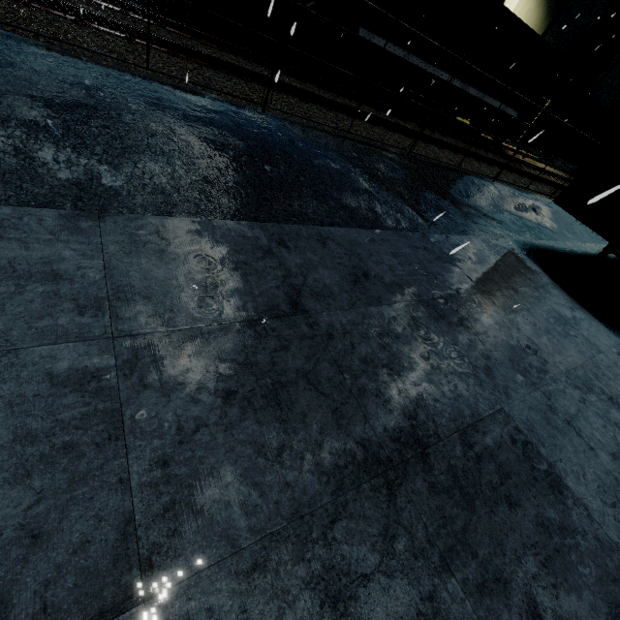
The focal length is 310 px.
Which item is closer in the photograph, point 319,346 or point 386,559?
point 386,559

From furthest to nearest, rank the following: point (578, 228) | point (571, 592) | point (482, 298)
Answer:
point (578, 228), point (482, 298), point (571, 592)

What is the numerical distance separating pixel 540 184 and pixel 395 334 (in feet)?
48.0

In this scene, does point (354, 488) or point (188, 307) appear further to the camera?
point (188, 307)

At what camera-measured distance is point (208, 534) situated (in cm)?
137

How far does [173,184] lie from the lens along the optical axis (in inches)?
151

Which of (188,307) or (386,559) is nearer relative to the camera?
(386,559)

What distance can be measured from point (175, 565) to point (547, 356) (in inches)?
157

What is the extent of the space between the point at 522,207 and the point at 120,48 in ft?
38.5

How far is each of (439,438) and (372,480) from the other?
2.21 feet

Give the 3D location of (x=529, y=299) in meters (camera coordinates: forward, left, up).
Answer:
(4.44, -3.14, 0.15)

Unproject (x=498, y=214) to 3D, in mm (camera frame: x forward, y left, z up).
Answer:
(9031, -5489, 2780)

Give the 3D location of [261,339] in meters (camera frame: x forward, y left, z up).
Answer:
(2.19, 0.35, -0.21)

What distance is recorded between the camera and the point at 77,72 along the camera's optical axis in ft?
14.4

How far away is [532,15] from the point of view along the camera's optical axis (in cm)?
2002

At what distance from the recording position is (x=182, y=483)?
4.77 feet

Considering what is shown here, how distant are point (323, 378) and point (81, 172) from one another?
3445mm

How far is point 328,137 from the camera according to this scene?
6.83 meters

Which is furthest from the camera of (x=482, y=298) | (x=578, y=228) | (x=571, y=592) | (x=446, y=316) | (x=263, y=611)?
(x=578, y=228)

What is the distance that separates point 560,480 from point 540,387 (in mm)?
968

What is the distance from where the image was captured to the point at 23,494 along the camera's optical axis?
1.24 meters

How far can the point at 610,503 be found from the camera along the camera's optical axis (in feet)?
7.77

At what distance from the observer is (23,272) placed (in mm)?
1874
